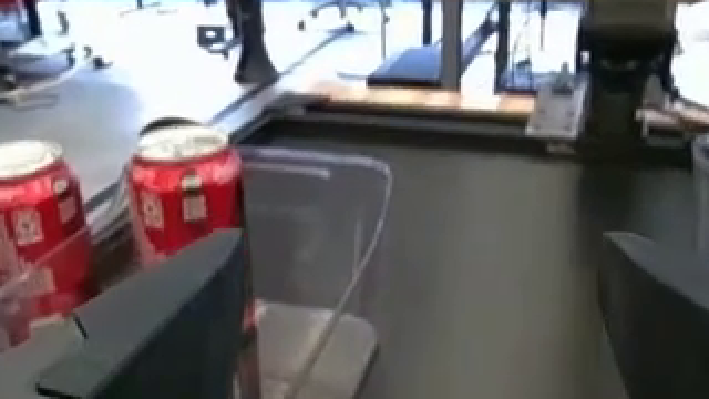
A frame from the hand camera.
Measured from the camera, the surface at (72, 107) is 3.40 m away.
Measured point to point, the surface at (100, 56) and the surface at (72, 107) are 0.76 m apart.
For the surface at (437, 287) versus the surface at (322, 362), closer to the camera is the surface at (322, 362).
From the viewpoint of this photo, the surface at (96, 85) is 3.67 m away.
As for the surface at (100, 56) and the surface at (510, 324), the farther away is the surface at (100, 56).
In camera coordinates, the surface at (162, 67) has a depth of 3.88 m.
